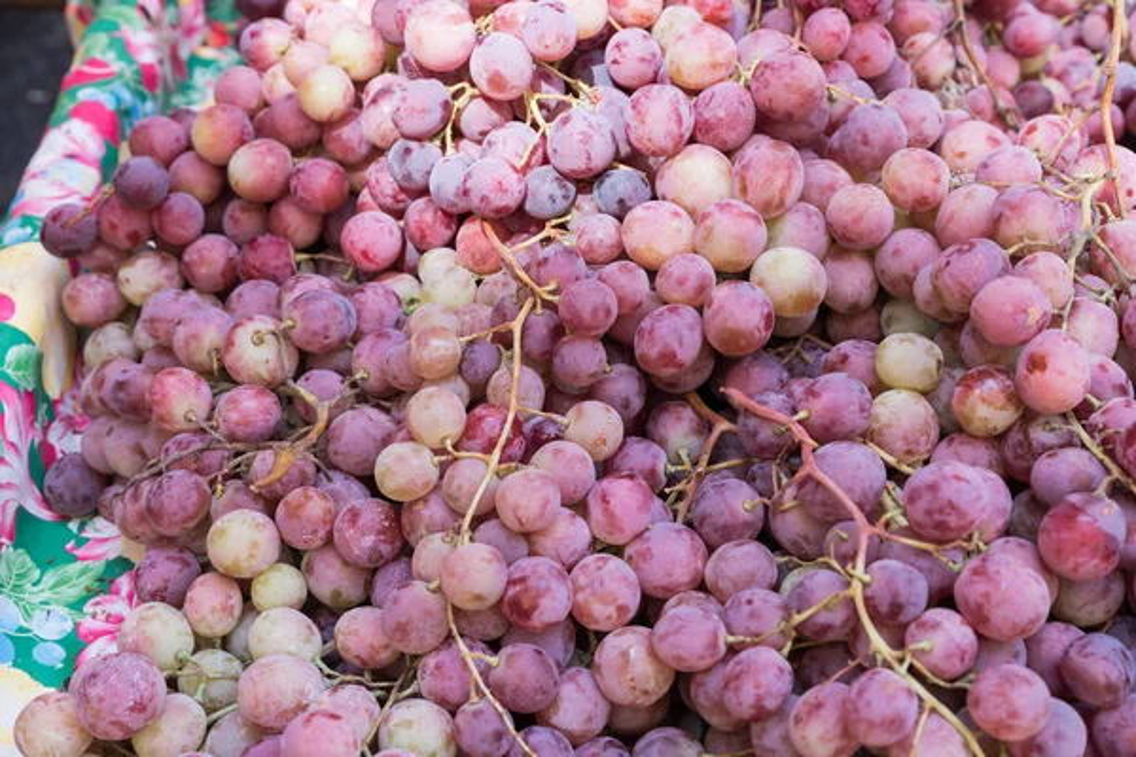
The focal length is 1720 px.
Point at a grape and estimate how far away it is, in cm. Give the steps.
Pixel: (1000, 598)
Edges: (960, 576), (1044, 619)
Size in pixels = √((1044 - 960)² + (619 - 576)²) = 94 px
Actual size ≈ 2.1 cm
Distance from the camera = focal length × actual size / size in pixels = 1720 × 2.1 / 94 = 38.4 cm
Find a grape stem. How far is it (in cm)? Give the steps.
Pixel: (705, 455)
Edges: (684, 521), (712, 411)
Size in pixels = √((712 - 684)² + (521 - 411)²) = 114 px
Actual size ≈ 3.0 cm
Distance from the camera = focal length × actual size / size in pixels = 1720 × 3.0 / 114 = 45.3 cm
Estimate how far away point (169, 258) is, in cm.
53.3
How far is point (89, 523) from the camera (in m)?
0.519
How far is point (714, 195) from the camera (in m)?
0.462
